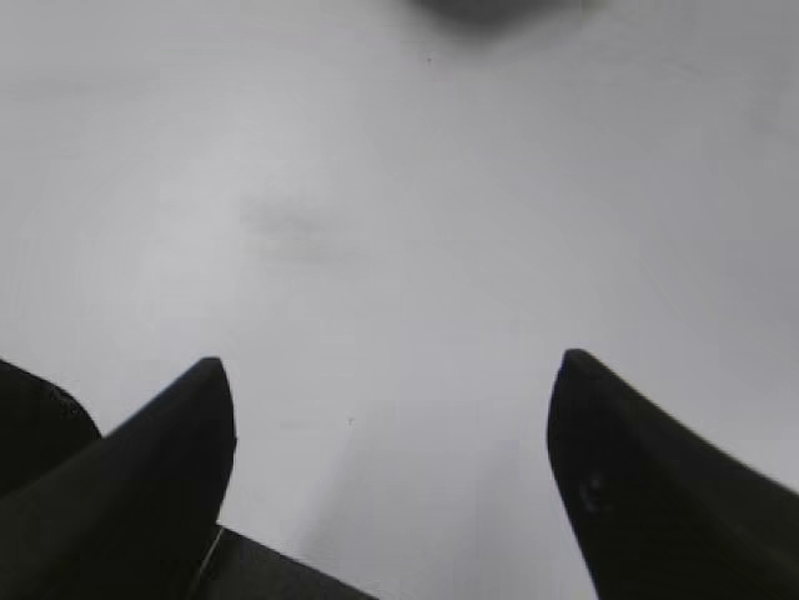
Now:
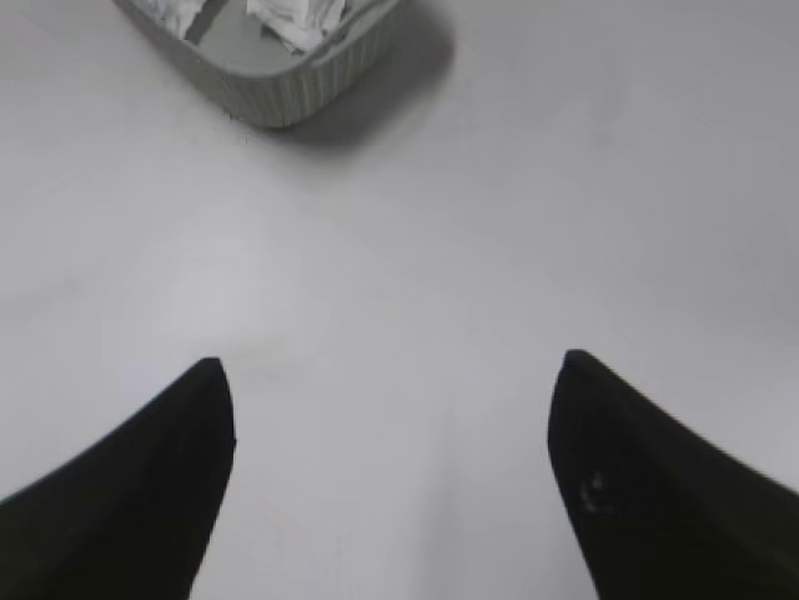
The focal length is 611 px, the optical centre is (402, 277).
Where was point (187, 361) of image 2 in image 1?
[224, 209]
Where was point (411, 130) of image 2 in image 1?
[552, 37]
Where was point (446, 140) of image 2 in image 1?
[587, 63]
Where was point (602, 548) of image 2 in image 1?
on the gripper
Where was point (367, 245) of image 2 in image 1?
[463, 150]
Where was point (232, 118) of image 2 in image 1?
out of view
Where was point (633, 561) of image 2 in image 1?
on the gripper
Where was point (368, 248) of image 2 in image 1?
[463, 153]
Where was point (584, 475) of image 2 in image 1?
on the gripper
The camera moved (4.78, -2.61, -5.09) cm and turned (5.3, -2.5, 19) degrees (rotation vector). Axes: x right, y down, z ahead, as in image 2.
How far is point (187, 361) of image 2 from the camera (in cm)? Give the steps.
Match in image 1: (224, 209)
Lens distortion: small
Corrected for the turn = (224, 209) rotated by (-5.3, 2.5, -19) degrees = (249, 322)
Shift in x = 249 - 187 = 62 px
Pixels from centre = 249 - 402 = -153 px
Depth = (focal length * move right - pixels from centre * move ahead) / shift = (611 * 4.78 - (-153) * (-5.09)) / 62 = (2920.58 - 778.77) / 62 = 2141.81 / 62 = 34.5 cm
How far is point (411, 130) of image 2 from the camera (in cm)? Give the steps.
Match in image 1: (552, 37)
Lens distortion: small
Corrected for the turn = (552, 37) rotated by (-5.3, 2.5, -19) degrees = (499, 59)
Shift in x = 499 - 411 = 88 px
Pixels from centre = 499 - 402 = 97 px
Depth = (focal length * move right - pixels from centre * move ahead) / shift = (611 * 4.78 - 97 * (-5.09)) / 88 = (2920.58 - (-493.73)) / 88 = 3414.31 / 88 = 38.8 cm
